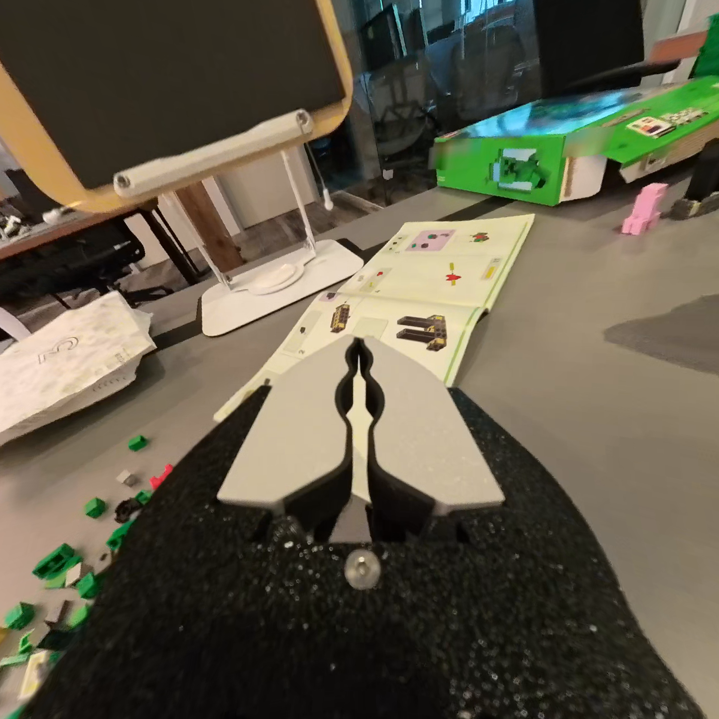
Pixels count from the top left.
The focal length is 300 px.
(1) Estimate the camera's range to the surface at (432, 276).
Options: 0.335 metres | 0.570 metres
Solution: 0.335 metres
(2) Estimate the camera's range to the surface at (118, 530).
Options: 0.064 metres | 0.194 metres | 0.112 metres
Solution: 0.194 metres
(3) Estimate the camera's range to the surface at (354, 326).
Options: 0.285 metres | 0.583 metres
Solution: 0.285 metres
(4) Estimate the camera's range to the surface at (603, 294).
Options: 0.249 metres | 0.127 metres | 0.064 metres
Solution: 0.249 metres
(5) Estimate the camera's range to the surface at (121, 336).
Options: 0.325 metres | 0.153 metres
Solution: 0.325 metres
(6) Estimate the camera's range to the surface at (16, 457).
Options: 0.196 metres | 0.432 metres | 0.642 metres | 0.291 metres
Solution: 0.291 metres
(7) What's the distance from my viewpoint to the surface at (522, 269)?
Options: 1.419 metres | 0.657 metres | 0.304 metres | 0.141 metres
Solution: 0.304 metres
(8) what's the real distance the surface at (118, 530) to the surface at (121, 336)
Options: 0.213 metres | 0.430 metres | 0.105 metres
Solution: 0.213 metres
